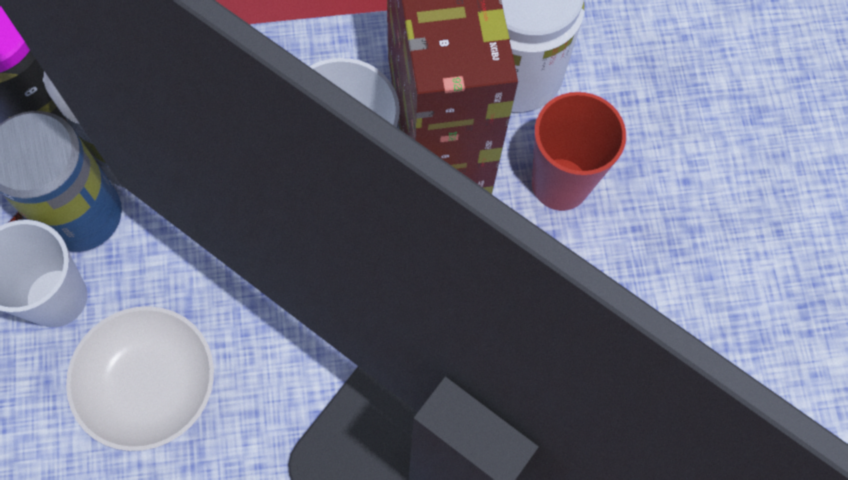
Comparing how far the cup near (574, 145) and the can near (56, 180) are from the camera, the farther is the cup.
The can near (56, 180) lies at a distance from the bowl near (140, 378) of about 0.167 m.
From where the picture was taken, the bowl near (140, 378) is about 0.754 m away.
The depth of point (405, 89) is 0.703 m.
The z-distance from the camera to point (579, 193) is 0.766 m.
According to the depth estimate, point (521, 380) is 0.399 m from the camera.
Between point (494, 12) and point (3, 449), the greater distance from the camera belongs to point (3, 449).
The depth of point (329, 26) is 0.866 m.
